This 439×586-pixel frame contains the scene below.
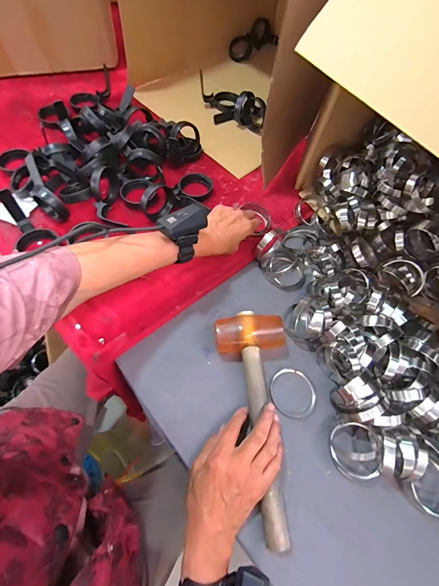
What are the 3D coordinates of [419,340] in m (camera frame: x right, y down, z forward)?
(0.313, 0.075, 0.445)

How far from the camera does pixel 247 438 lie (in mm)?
363

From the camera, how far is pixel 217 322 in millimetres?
451

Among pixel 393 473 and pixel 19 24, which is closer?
pixel 393 473

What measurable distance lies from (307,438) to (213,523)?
17.3 cm

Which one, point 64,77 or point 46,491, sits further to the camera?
point 64,77

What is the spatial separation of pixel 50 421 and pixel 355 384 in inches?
20.18

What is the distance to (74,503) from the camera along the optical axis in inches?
12.03

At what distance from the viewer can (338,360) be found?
47.1 cm

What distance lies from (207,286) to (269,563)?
38.8cm

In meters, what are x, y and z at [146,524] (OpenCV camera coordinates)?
(-0.120, 0.378, 0.465)

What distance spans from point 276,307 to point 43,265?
370 mm

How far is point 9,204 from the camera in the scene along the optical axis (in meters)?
0.497

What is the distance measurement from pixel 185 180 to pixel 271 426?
0.512 m

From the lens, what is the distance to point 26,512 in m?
0.246

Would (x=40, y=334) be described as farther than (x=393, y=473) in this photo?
No

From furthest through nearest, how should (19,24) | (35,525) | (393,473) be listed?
(19,24) → (393,473) → (35,525)

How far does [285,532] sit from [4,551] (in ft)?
0.954

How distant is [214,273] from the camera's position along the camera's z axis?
1.726 feet

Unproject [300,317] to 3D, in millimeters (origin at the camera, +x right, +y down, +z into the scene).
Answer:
(143, 43, 505)

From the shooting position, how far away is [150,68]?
2.632 ft

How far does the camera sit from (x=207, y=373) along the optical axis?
45.1 centimetres

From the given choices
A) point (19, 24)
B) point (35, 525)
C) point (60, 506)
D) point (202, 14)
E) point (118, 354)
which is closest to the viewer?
point (35, 525)
